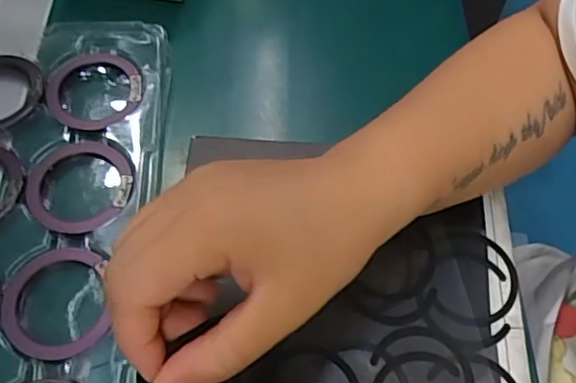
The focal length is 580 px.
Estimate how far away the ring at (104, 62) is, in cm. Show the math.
Edge pixels: (44, 91), (144, 91)
Actual size ≈ 6.3 cm
Size in the image = 144 − 44 = 100 px
Depth = focal length × actual size ÷ size in the image = 580 × 6.3 ÷ 100 = 36.5 cm
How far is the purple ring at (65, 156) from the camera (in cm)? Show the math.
Edge pixels: (24, 188), (132, 188)
Actual size ≈ 6.2 cm
Size in the image = 132 − 24 = 108 px
Depth = focal length × actual size ÷ size in the image = 580 × 6.2 ÷ 108 = 33.3 cm
